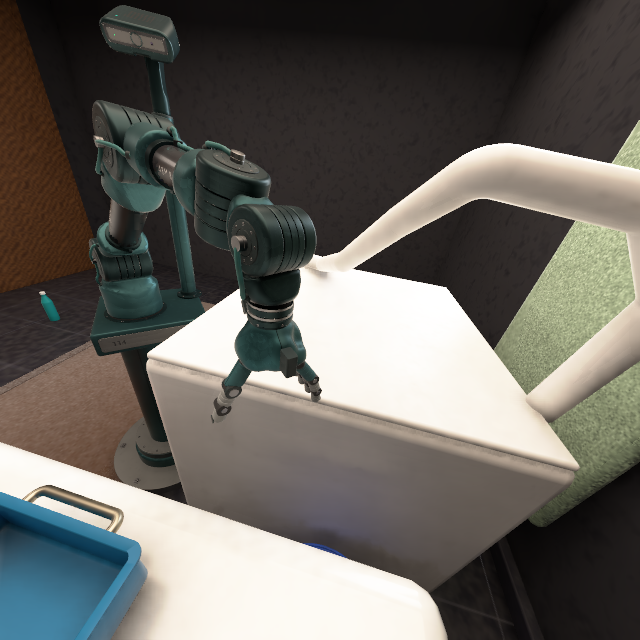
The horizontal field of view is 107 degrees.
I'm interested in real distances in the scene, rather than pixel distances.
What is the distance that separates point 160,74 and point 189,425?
948mm

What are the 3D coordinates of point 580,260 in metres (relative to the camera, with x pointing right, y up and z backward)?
(0.924, 0.211, -0.834)

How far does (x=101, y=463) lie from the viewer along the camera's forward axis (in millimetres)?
1096

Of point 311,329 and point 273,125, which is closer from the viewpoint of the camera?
point 311,329

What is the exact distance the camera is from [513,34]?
1731 mm

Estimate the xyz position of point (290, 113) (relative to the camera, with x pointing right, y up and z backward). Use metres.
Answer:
(-0.278, 1.947, -2.216)

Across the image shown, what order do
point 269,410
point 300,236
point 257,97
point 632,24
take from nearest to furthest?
point 300,236, point 269,410, point 632,24, point 257,97

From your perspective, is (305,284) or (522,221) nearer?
(305,284)

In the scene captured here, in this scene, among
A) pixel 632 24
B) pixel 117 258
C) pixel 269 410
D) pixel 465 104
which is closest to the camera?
pixel 269 410

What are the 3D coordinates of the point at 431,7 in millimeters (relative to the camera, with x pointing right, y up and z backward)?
(830, 2326, -1750)

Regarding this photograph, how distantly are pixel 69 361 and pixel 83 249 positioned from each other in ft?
6.289

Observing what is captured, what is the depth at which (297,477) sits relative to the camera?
640 millimetres

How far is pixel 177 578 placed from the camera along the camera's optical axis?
255mm

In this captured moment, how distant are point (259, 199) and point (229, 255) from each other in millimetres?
3058

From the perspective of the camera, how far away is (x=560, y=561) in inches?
30.93

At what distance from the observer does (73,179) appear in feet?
8.224

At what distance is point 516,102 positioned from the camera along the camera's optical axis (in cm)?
174.2

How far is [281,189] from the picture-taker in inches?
99.98

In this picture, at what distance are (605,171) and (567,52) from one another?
1.933 m

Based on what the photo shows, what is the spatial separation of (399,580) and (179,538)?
0.890 ft

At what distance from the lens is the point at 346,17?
1.860 meters

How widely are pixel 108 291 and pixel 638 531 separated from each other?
1612 millimetres

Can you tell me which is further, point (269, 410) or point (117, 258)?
point (117, 258)
